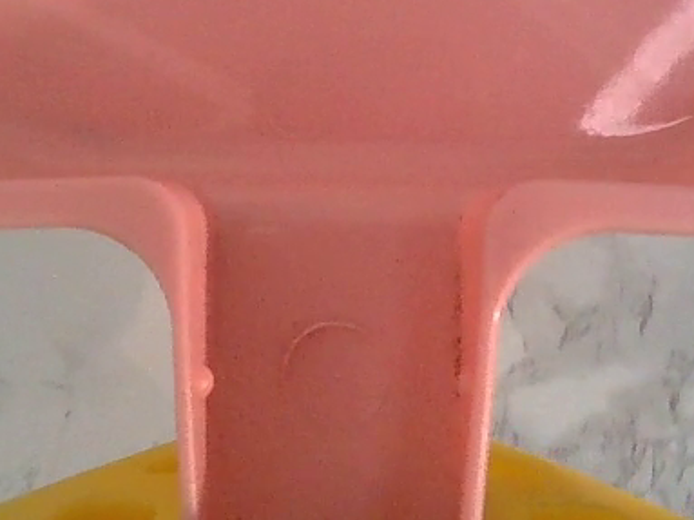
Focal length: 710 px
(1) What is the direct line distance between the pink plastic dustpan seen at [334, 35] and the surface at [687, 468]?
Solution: approx. 0.180 m
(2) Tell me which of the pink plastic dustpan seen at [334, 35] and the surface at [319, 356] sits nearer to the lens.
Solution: the surface at [319, 356]
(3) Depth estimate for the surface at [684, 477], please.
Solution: approx. 0.213 m
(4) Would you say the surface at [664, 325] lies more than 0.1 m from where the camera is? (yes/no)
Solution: yes
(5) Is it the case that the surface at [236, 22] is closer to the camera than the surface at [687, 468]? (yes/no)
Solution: yes
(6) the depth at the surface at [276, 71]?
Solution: approx. 0.100 m
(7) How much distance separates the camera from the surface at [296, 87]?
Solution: approx. 0.100 m
